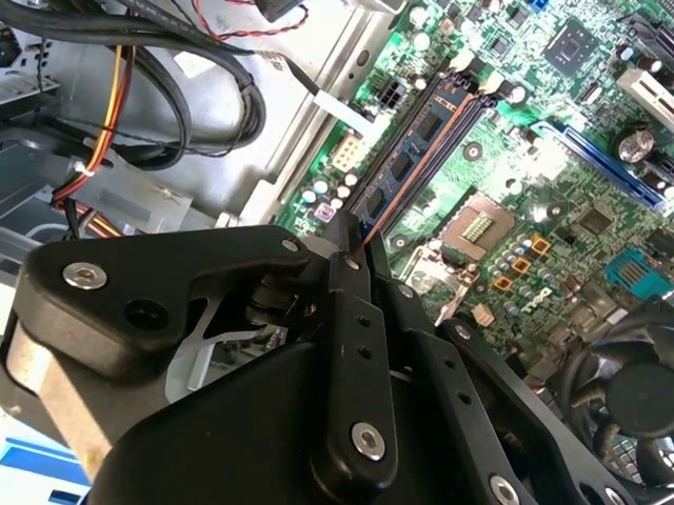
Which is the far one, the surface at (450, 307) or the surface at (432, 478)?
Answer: The surface at (450, 307).
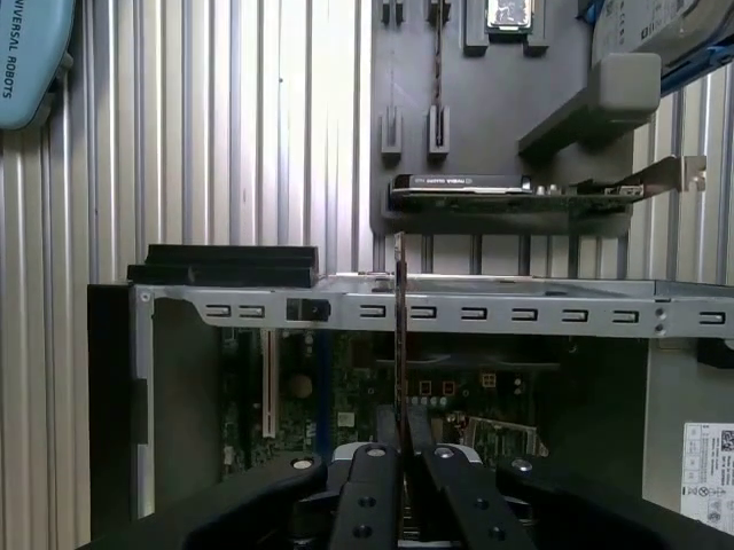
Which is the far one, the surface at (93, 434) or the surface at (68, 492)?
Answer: The surface at (68, 492).
